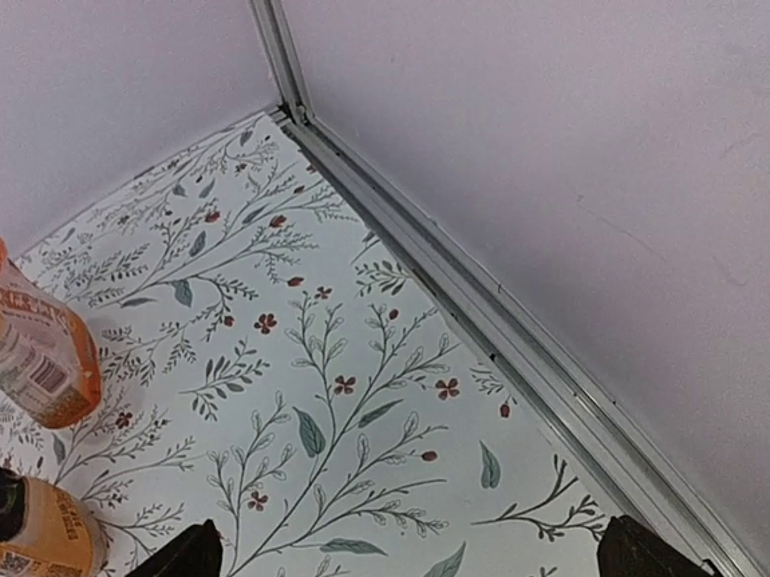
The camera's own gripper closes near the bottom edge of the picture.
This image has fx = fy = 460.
Please report the distance between the fingertips and the bottle at x=34, y=347.
A: 27.1 cm
B: 56.7 cm
-> A
